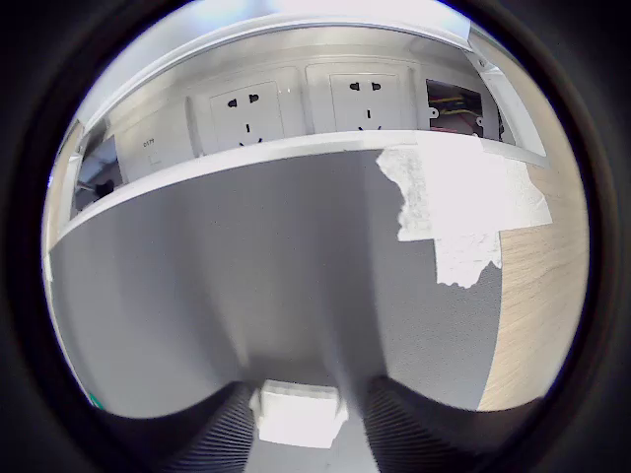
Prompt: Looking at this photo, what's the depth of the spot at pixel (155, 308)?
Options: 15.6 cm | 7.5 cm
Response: 7.5 cm

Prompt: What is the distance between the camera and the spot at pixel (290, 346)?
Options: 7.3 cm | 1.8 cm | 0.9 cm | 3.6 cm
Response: 7.3 cm

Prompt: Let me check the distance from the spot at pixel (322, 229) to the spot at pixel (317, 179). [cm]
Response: 1.3 cm

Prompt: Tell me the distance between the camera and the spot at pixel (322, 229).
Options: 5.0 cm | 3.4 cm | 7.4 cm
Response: 7.4 cm

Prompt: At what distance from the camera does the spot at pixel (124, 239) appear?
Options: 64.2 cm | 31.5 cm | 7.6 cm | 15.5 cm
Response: 7.6 cm

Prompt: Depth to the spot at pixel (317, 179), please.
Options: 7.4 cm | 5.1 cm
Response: 7.4 cm

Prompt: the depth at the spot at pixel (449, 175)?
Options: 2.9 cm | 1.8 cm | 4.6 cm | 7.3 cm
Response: 7.3 cm

